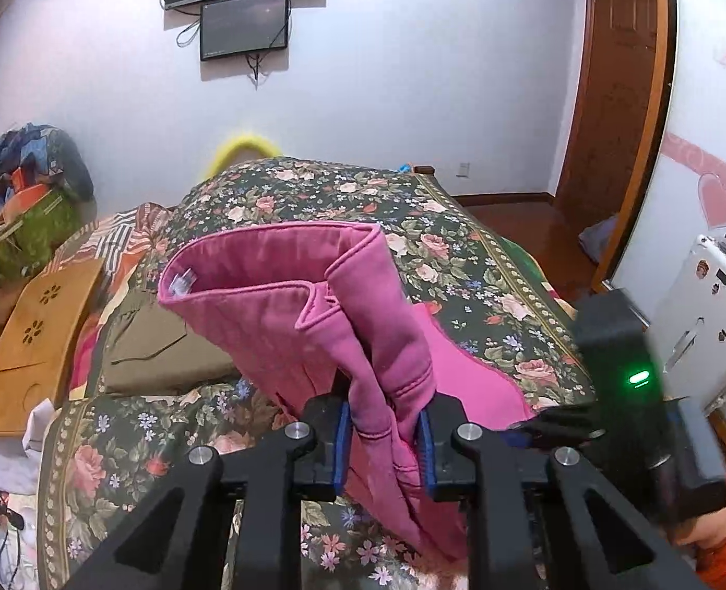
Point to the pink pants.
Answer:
(279, 287)

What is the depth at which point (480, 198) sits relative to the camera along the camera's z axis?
2.00 meters

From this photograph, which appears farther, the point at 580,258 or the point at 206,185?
the point at 580,258

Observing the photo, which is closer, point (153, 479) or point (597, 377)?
point (597, 377)

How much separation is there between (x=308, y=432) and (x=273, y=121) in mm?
1590

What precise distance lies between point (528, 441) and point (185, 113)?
1663mm

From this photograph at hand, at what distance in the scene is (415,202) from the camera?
0.63 meters

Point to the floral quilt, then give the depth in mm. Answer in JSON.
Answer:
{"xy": [467, 246], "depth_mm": 528}

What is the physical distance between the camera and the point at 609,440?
0.08 m

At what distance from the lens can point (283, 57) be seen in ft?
3.77

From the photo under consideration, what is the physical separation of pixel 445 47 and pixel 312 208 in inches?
55.63

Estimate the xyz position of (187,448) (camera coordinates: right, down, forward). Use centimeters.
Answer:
(-17.9, 15.3, 26.1)

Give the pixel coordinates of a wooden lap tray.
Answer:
(34, 340)

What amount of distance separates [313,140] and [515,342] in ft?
4.75

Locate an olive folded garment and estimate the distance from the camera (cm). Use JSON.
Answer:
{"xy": [159, 340], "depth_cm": 34.0}

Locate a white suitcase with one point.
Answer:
(717,308)

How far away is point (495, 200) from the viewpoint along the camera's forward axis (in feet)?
6.67

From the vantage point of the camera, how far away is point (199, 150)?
129.8 centimetres

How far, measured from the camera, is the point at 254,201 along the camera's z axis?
662mm

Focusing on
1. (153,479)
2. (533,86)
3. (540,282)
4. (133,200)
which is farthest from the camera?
(533,86)

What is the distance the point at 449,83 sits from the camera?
4.728ft

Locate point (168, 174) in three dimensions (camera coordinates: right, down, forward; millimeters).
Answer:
(-980, -589, 1307)
